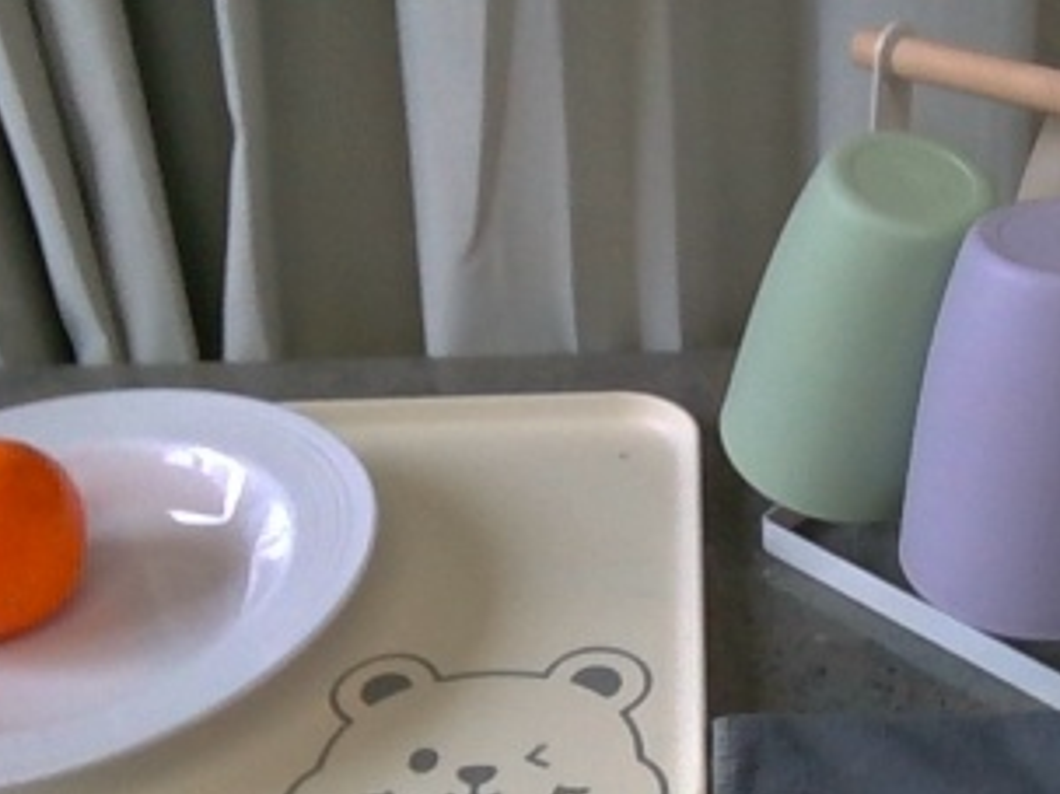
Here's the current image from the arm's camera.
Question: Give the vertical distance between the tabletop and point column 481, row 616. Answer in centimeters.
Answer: 0.0

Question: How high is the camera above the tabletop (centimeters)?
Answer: 29.9

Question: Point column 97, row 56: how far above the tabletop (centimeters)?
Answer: 14.6

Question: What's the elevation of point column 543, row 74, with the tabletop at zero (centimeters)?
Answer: 13.5

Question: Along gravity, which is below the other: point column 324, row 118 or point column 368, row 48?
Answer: point column 324, row 118

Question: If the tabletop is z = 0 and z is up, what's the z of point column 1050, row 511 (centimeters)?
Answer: 9.6

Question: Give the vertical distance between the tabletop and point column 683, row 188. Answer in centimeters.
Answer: 8.0

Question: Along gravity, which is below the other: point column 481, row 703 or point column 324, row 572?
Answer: point column 481, row 703

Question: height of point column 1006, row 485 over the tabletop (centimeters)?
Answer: 10.1

